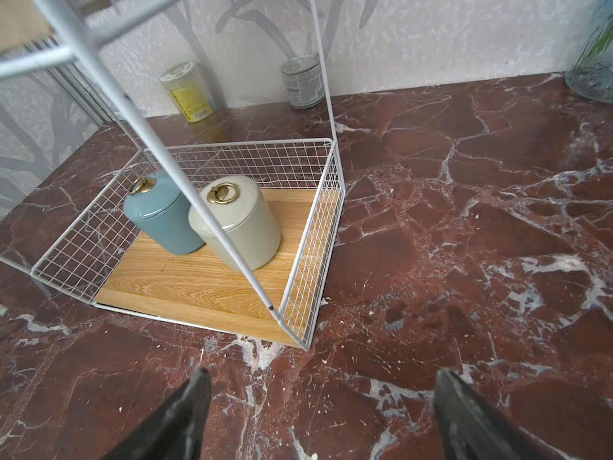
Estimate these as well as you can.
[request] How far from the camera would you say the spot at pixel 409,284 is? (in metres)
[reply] The distance between the lens and the spot at pixel 409,284 is 0.260 metres.
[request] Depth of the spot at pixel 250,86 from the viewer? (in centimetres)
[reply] From the lens, the spot at pixel 250,86 is about 58.2 centimetres away.
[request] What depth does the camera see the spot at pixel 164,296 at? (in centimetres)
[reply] The z-distance from the camera to the spot at pixel 164,296 is 33.0 centimetres.
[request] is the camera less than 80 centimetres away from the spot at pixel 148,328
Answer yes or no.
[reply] yes
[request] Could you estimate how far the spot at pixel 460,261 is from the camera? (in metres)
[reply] The estimated depth of the spot at pixel 460,261 from the camera is 0.259 metres.
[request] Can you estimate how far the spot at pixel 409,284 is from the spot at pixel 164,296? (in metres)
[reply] The distance from the spot at pixel 164,296 to the spot at pixel 409,284 is 0.291 metres.
